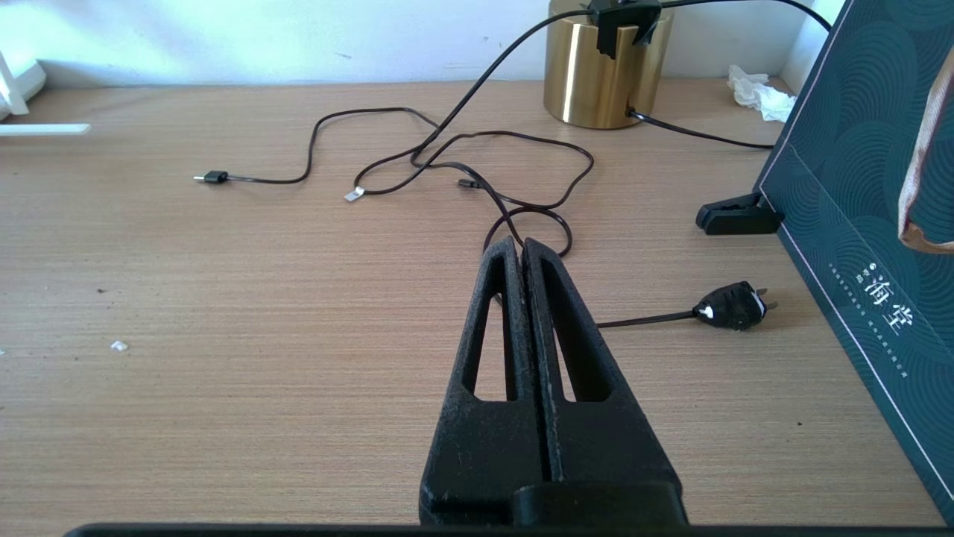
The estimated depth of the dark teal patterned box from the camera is 312 millimetres.
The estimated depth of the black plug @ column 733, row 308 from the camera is 320 millimetres.
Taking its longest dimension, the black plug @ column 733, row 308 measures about 45 millimetres.
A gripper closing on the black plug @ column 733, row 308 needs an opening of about 31 millimetres.
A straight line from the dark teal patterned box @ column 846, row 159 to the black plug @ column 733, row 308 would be 121 millimetres long.
